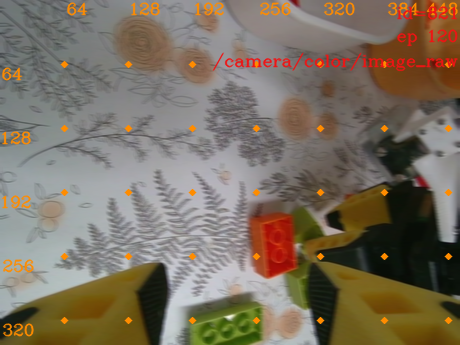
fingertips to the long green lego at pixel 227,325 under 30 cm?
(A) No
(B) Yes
B
